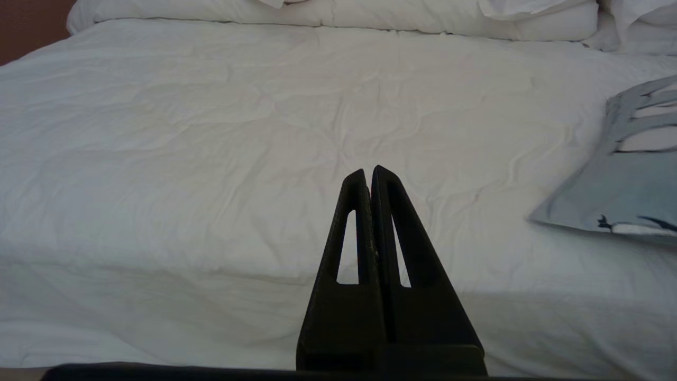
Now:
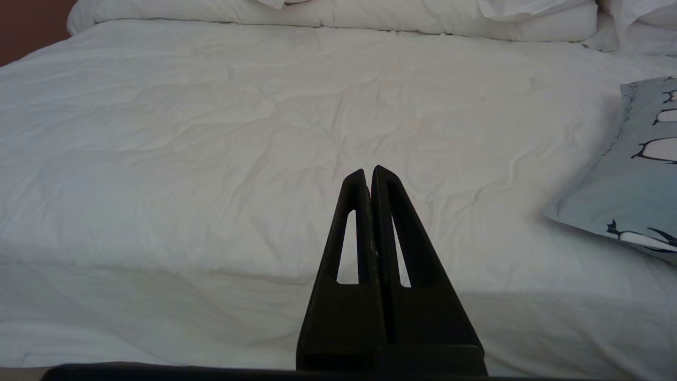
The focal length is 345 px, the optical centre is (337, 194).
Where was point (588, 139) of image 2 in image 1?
[589, 139]
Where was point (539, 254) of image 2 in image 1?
[540, 254]
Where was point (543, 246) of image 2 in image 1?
[543, 246]
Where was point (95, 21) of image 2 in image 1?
[94, 20]
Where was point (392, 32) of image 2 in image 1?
[392, 31]
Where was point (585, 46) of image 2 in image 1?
[585, 46]
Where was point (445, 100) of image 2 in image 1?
[445, 99]
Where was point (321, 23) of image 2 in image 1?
[321, 22]
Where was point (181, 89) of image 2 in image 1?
[180, 89]
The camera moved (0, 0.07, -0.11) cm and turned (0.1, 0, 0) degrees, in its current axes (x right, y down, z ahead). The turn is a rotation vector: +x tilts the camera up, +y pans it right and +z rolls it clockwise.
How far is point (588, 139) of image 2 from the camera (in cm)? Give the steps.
In image 1: (589, 139)
Lens distortion: small
Corrected for the turn = (589, 139) rotated by (-0.1, 0, 0) degrees = (589, 140)
Parallax in x = 589 - 588 = 1 px, too small to triangulate
Depth by eye: about 67.8 cm
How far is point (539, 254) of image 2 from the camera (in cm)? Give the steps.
In image 1: (540, 254)
Lens distortion: small
Corrected for the turn = (540, 254) rotated by (-0.1, 0, 0) degrees = (540, 255)
Parallax in x = 540 - 539 = 1 px, too small to triangulate
Depth by eye: about 45.5 cm
